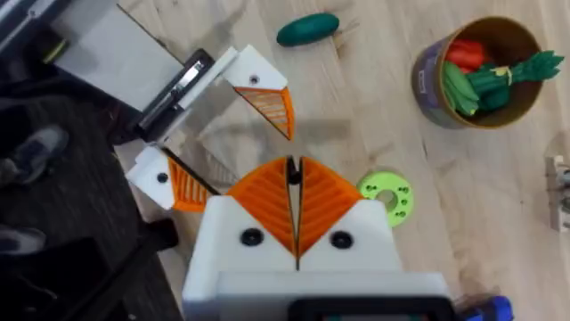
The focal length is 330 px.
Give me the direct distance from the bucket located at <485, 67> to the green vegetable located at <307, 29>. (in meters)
0.249
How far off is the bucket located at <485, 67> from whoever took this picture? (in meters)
0.444
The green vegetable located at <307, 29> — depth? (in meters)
0.450
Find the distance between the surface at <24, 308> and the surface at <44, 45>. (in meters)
1.633
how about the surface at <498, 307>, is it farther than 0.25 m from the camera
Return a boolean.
True
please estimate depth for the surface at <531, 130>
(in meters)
0.524
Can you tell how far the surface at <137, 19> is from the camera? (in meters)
0.460
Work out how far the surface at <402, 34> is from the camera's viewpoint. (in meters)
0.490
